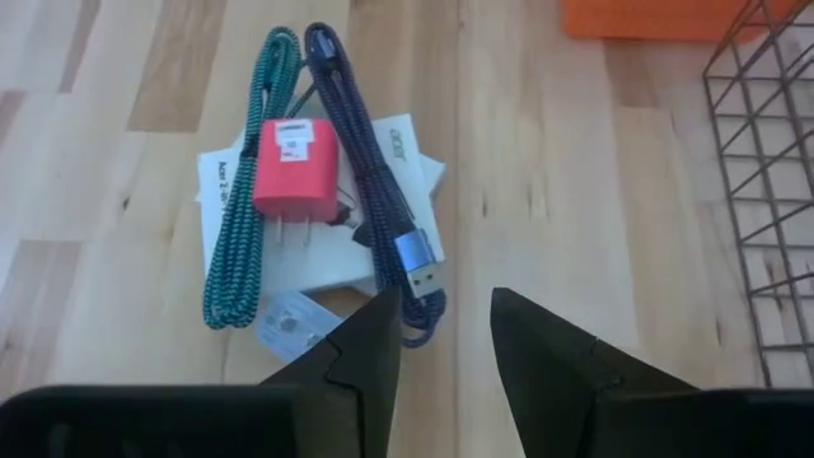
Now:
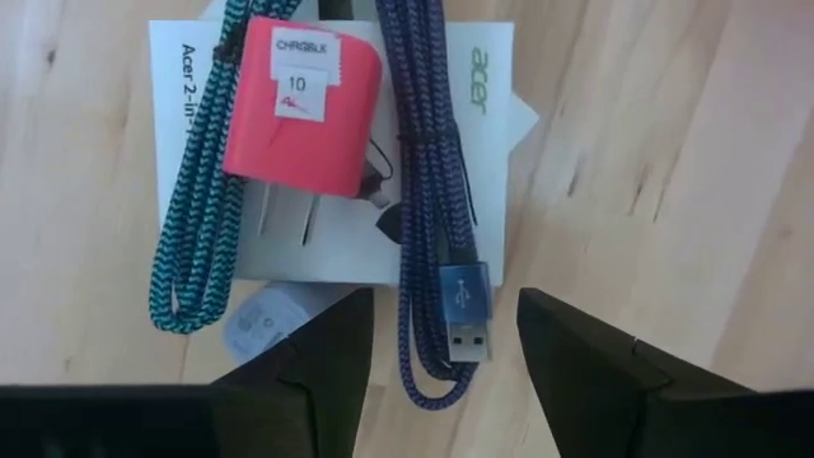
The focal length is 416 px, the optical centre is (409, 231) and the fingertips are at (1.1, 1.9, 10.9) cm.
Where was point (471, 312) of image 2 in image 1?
[420, 258]
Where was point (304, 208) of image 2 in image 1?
[303, 235]
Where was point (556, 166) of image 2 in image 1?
[469, 200]
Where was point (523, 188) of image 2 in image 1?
[452, 223]
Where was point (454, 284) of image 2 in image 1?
[406, 245]
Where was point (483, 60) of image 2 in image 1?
[397, 134]
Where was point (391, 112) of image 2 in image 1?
[349, 170]
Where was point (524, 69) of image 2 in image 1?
[425, 140]
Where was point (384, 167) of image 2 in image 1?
[350, 202]
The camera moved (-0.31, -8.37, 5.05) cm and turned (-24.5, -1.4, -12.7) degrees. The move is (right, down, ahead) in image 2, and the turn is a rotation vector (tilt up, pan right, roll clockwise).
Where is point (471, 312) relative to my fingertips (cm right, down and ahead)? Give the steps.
Match in image 1: (420, 258)
Lens distortion: small
Without the rotation = (420, 258) rotated by (24.5, 1.4, 12.7) degrees = (446, 78)
Parallax in y = 78 - 312 = -234 px
Pixels from centre = 78 - 231 = -153 px
Depth = (focal length × move down - pixels from centre × move ahead) / parallax = (416 × (-8.37) - (-153) × 5.05) / (-234) = (-3481.92 - (-772.65)) / (-234) = -2709.27 / (-234) = 11.6 cm
Right of the camera = (x - centre x) × depth / focal length = (471 - 409) × 11.6 / 416 = 1.7 cm
Down from the camera = (y - centre y) × depth / focal length = (312 - 231) × 11.6 / 416 = 2.3 cm
Offset = (right, down, depth) - fingertips = (1.7, 2.3, 11.6) - (1.1, 1.9, 10.9) = (0.6, 0.4, 0.7) cm
Is that point where the fingertips would close? yes
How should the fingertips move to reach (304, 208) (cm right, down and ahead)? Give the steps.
Match in image 1: (303, 235)
Lens distortion: small
Without the rotation = (303, 235) rotated by (24.5, 1.4, 12.7) degrees = (326, 22)
Parallax in y = 22 - 208 = -186 px
Pixels from centre = 22 - 231 = -209 px
Depth = (focal length × move down - pixels from centre × move ahead) / parallax = (416 × (-8.37) - (-209) × 5.05) / (-186) = (-3481.92 - (-1055.45)) / (-186) = -2426.47 / (-186) = 13.0 cm
Right of the camera = (x - centre x) × depth / focal length = (304 - 409) × 13.0 / 416 = -3.3 cm
Down from the camera = (y - centre y) × depth / focal length = (208 - 231) × 13.0 / 416 = -0.7 cm
Offset = (right, down, depth) - fingertips = (-3.3, -0.7, 13.0) - (1.1, 1.9, 10.9) = (-4.4, -2.6, 2.1) cm
Is that point where the fingertips would close? no
